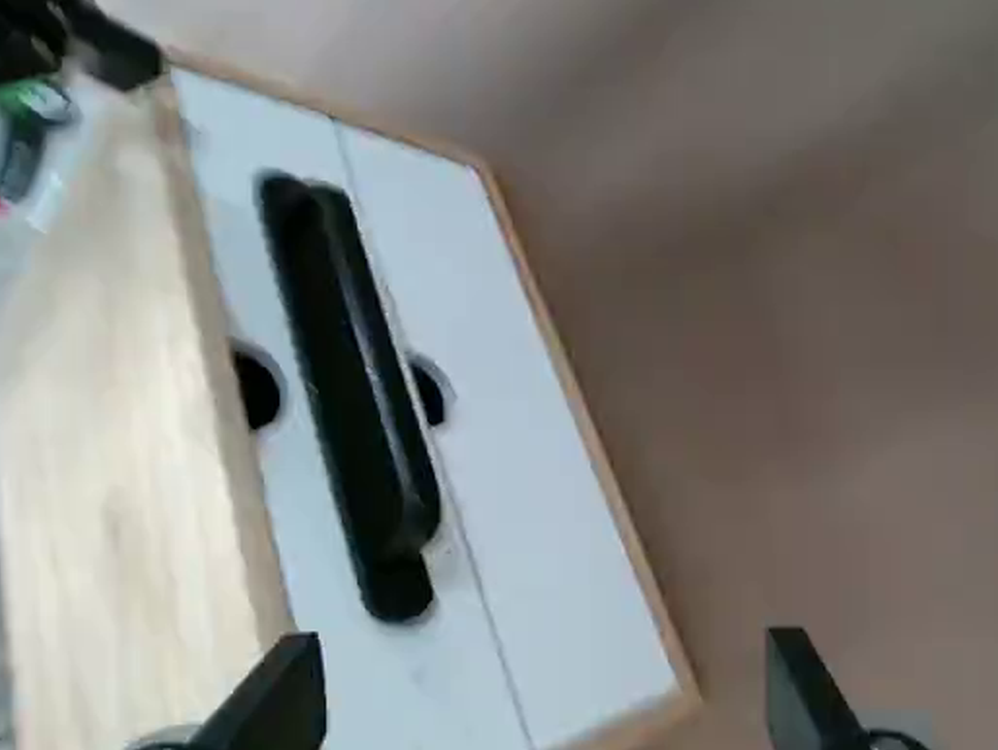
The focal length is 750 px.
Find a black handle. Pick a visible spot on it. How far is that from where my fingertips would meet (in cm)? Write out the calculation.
Where the fingertips would meet: pixel (551, 634), depth ≈ 15.6 cm
Black handle: pixel (381, 469), depth ≈ 27.5 cm
Forward = object depth - fingertip depth = 27.5 - 15.6 = 11.9 cm
Right of the fingertips ≈ -6.9 cm
Down from the fingertips ≈ -1.9 cm
Straight-line distance = √(forward² + right² + down²) = √(11.9² + (-6.9)² + (-1.9)²) = 13.9 cm
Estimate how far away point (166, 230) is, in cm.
29.5
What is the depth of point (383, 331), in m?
0.297
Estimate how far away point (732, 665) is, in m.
0.358
